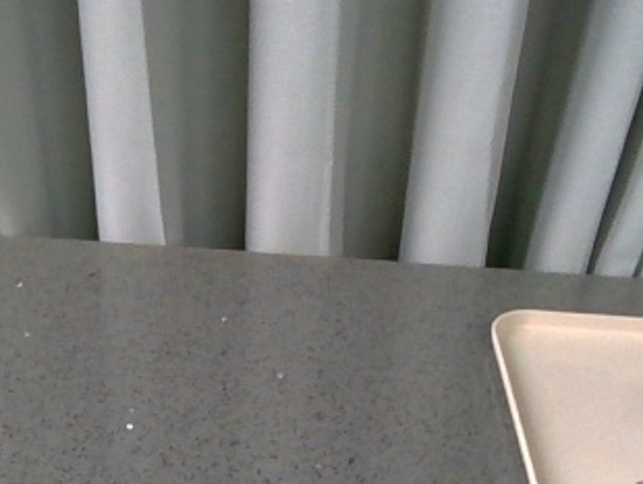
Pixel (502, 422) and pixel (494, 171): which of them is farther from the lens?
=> It would be pixel (494, 171).
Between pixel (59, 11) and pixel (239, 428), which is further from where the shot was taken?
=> Pixel (59, 11) is the farther one.
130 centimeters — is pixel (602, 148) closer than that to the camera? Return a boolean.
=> True
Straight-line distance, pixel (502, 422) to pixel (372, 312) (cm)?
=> I get 15 centimeters.
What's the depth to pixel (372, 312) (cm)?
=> Estimated at 64 centimeters.
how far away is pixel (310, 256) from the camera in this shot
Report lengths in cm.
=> 72 centimeters.
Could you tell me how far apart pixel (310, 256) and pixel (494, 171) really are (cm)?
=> 16 centimeters or so.
